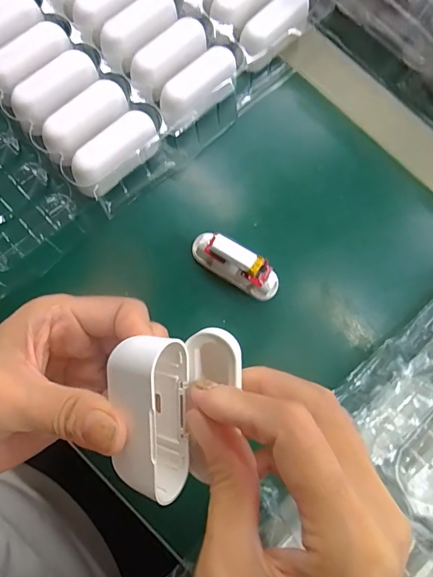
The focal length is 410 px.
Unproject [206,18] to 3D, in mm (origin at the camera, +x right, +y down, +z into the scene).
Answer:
(-7, -191, 289)

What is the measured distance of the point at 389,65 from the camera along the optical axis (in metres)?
0.336

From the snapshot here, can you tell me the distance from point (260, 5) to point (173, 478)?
1.003ft

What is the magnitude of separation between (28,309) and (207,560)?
0.131 m

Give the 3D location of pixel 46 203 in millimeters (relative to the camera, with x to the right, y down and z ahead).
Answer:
(-113, -57, 273)

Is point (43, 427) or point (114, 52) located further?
point (114, 52)

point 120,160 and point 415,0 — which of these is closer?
point 120,160

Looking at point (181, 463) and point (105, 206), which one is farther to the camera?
point (105, 206)

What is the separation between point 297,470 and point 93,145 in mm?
222

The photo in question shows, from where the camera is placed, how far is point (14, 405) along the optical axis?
0.157 m

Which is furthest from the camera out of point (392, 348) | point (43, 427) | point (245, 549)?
point (392, 348)

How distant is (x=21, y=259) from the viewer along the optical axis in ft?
0.875

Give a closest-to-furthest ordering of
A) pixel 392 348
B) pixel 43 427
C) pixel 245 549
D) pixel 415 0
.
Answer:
pixel 245 549 → pixel 43 427 → pixel 392 348 → pixel 415 0

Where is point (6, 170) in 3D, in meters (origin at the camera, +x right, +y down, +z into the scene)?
(-0.143, -0.080, 0.279)

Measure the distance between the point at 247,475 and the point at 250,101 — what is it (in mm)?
258

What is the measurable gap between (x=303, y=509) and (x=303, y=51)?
31.9 cm

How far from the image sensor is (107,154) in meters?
0.258

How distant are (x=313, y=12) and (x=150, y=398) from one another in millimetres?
296

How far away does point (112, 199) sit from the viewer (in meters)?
0.278

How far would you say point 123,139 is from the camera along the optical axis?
26.0 centimetres

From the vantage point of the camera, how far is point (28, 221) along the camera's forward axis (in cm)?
27.0

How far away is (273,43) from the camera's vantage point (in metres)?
0.287

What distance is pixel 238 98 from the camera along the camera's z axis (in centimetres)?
29.8
